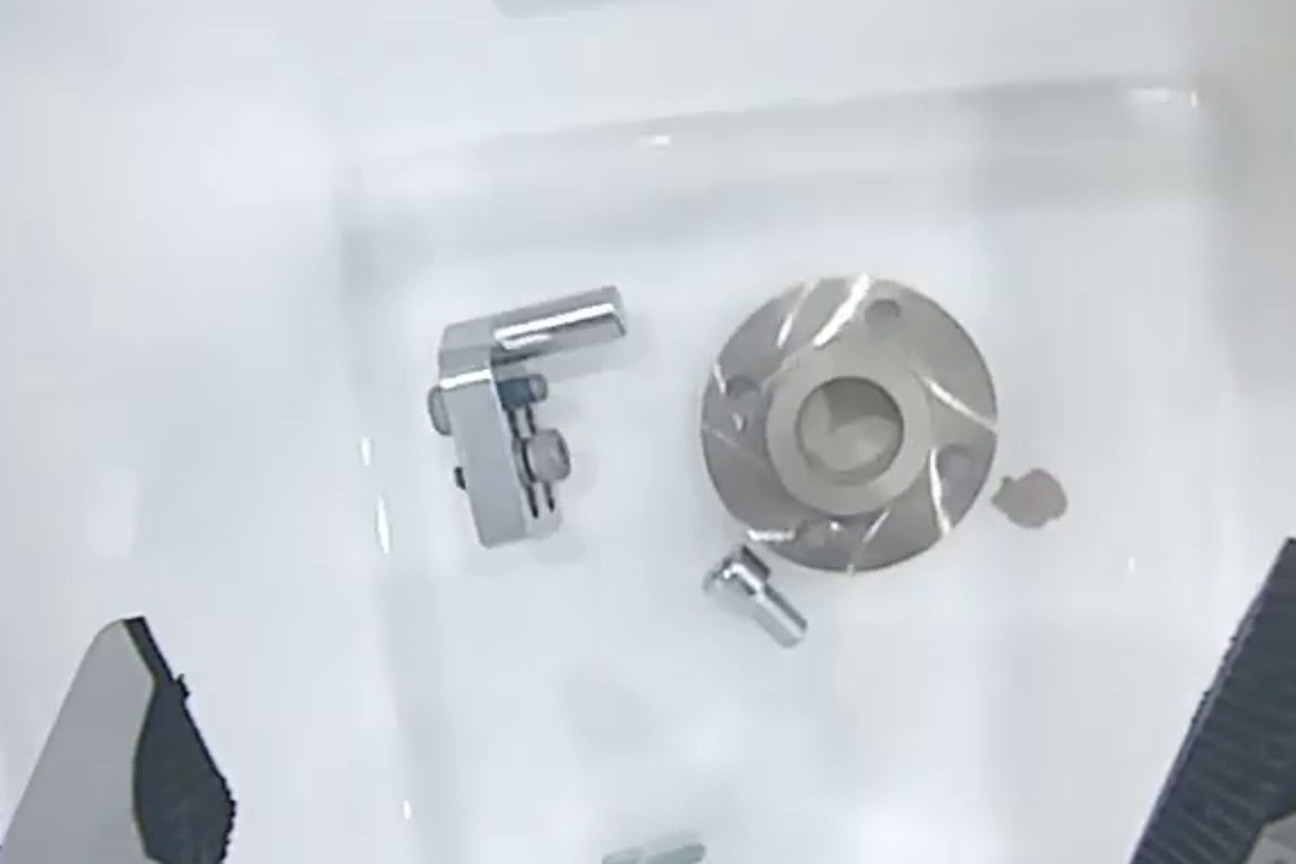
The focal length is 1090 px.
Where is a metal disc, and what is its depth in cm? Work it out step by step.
Location: (847, 407)
Opposite edges: (716, 485), (984, 362)
Span in the image = √((984 − 716)² + (485 − 362)²) = 295 px
Physical span ≈ 5.7 cm
Depth = focal length × physical span / span in the image = 1090 × 5.7 / 295 = 21.1 cm
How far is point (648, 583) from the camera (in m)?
0.225
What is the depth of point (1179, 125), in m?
0.199
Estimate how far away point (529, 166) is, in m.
0.214
